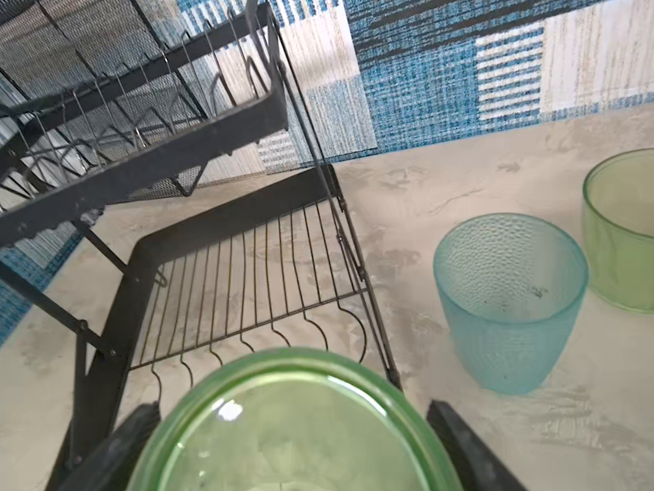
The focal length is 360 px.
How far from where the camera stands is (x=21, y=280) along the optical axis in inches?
10.99

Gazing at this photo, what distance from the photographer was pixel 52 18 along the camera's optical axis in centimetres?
48.3

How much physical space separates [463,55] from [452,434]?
47.1 centimetres

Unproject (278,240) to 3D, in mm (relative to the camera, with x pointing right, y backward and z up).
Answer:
(-68, -478, 8)

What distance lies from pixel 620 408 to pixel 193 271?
0.436 meters

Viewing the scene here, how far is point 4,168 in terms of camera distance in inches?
11.42

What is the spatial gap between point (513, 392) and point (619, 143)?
29.1 centimetres

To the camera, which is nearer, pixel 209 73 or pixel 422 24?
pixel 422 24

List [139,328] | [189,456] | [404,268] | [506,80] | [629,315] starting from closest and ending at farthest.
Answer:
1. [189,456]
2. [629,315]
3. [404,268]
4. [139,328]
5. [506,80]

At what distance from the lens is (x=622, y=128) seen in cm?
42.0

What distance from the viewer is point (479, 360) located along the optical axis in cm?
25.7

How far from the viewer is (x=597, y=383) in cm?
28.1

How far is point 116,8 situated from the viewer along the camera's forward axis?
464 millimetres

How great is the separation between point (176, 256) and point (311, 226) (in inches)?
7.72

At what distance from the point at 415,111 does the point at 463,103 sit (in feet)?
0.198

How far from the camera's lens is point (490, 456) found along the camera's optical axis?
0.081m

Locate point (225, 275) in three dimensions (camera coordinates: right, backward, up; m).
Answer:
(-0.135, -0.458, -0.035)

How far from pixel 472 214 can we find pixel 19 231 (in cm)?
39.7

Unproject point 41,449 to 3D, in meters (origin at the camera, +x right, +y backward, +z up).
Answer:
(-0.322, -0.384, -0.214)

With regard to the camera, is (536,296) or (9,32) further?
(9,32)

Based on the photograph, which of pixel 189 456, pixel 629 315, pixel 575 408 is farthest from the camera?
pixel 629 315

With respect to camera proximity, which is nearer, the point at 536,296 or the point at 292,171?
the point at 536,296

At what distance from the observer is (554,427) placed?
0.891 feet
